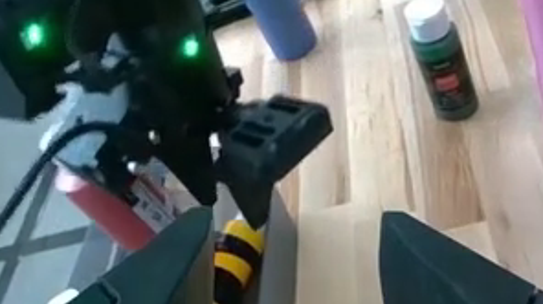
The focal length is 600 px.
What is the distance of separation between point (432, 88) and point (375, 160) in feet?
0.23

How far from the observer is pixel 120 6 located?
0.936 ft

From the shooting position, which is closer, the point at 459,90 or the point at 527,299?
the point at 527,299

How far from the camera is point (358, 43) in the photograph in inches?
23.49

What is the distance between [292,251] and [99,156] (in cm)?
19.4

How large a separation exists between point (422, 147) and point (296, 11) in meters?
0.21

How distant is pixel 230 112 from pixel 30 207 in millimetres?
2199

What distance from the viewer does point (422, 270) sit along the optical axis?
8.5 cm

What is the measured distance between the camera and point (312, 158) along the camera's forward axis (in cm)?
51.1

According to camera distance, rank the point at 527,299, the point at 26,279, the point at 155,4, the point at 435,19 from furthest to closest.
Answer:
the point at 26,279
the point at 435,19
the point at 155,4
the point at 527,299

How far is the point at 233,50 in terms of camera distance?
2.277 ft

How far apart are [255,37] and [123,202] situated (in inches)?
15.73

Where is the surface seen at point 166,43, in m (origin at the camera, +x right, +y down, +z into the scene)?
(-0.055, -0.057, 0.305)

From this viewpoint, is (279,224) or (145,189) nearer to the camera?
(145,189)

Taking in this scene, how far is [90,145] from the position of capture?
303 mm

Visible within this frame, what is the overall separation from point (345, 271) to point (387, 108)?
0.16 metres

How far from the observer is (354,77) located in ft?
1.84

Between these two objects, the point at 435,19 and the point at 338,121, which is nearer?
the point at 435,19

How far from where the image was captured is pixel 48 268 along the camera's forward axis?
1.97 metres

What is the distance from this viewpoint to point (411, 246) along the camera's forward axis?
0.09 meters

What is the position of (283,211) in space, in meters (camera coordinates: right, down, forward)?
(0.009, 0.045, 0.458)

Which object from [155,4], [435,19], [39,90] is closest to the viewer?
[39,90]

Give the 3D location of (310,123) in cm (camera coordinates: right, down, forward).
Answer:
(2.0, -1.5, 30.7)
